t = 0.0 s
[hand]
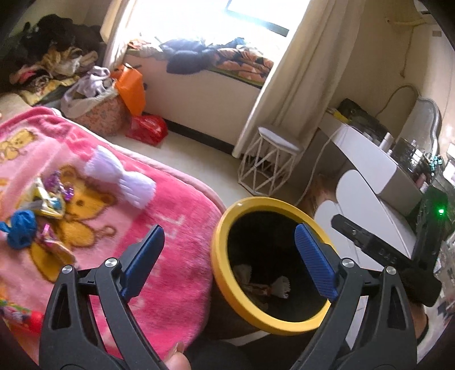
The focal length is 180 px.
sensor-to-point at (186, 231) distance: 26.8 centimetres
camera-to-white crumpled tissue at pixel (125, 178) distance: 26.0 centimetres
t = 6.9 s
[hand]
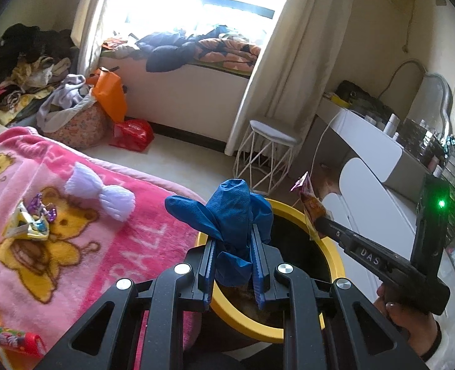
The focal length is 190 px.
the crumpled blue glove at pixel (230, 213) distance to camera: 11.5 centimetres
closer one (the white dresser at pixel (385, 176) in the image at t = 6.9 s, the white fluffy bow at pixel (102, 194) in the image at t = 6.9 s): the white fluffy bow
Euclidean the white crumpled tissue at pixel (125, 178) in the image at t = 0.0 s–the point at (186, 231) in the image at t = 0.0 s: 13.7 centimetres
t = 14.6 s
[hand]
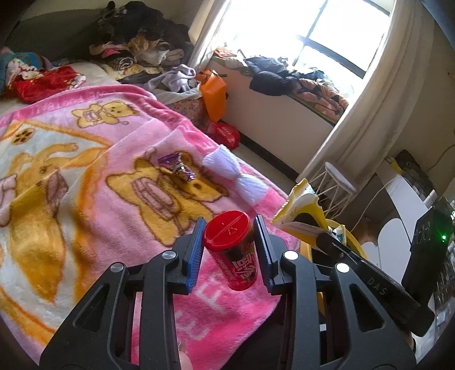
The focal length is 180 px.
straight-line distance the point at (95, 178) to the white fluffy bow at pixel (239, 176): 28.0 centimetres
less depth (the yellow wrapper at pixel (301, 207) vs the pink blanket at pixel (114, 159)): the yellow wrapper
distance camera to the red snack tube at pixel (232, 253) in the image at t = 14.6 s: 9.3 centimetres
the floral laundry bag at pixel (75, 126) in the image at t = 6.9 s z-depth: 98.0 centimetres
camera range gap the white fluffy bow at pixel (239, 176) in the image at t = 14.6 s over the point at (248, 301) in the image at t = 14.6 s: 16.0 centimetres
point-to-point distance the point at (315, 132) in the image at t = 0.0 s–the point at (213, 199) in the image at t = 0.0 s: 120.4 centimetres
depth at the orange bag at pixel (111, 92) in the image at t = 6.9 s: 110.2 centimetres
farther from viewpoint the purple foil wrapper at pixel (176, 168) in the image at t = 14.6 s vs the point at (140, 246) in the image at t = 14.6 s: the purple foil wrapper at pixel (176, 168) in the image at t = 14.6 s
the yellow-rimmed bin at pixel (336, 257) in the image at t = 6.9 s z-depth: 31.0 centimetres
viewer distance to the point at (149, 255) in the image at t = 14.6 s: 19.9 centimetres
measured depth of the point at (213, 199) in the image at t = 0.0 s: 37.2 centimetres
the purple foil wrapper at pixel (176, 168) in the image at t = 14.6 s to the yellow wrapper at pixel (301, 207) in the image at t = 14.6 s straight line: 23.9 centimetres
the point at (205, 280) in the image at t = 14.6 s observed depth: 20.7 centimetres
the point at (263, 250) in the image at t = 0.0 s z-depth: 41.5 centimetres
